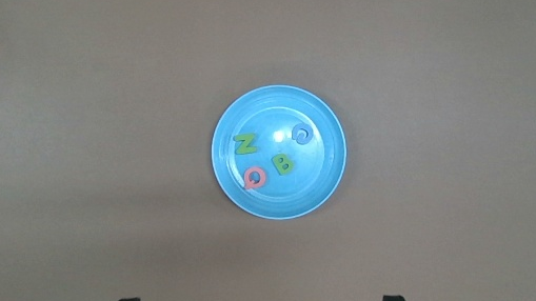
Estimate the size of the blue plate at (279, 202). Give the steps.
Actual size ~ 20.2 cm
Opposite edges: (211, 152), (346, 152)
Size in pixels = 346 - 211 = 135 px
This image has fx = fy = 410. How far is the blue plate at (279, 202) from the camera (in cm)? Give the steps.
Distance from the camera = focal length * actual size / size in pixels = 410 * 20.2 / 135 = 61.3 cm
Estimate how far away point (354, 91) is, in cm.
62.6
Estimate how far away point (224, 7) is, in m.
0.625
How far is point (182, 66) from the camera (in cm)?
62.6
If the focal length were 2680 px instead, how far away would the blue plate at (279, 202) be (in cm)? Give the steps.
Distance from the camera = focal length * actual size / size in pixels = 2680 * 20.2 / 135 = 401.0 cm
